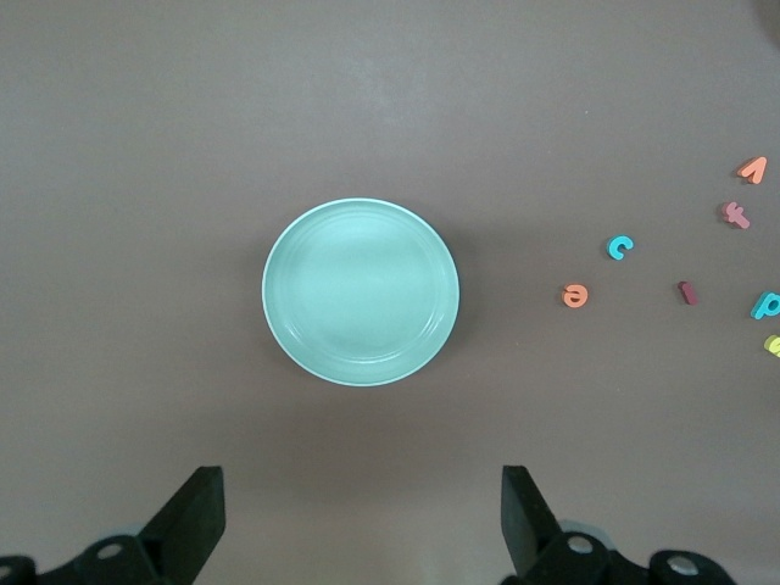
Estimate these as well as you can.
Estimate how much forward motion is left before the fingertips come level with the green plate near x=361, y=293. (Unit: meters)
0.337

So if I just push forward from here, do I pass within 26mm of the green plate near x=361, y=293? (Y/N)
N

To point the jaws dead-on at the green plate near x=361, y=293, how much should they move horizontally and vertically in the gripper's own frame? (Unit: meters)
0.024 to the left, 0.038 up

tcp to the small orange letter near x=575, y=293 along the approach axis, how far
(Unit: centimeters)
34.1

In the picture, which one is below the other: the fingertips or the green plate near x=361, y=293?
the fingertips

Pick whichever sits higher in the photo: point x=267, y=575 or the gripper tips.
the gripper tips

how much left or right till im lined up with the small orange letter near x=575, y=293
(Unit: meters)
0.203 to the right

